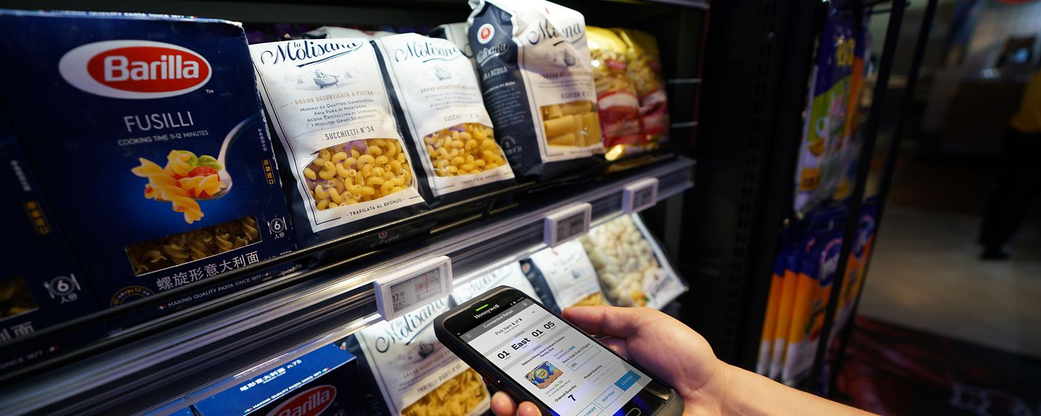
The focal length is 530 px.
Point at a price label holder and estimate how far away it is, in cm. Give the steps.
Position in the image: (413, 286)
Edges: (376, 305), (451, 267)
Size in the image = sqrt((451 - 376)^2 + (305 - 267)^2) = 84 px
True size ≈ 6.5 cm
Distance from the camera = focal length * true size / size in the image = 530 * 6.5 / 84 = 41.0 cm
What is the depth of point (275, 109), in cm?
39.4
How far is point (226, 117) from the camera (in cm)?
34.4
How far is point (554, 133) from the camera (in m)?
0.520
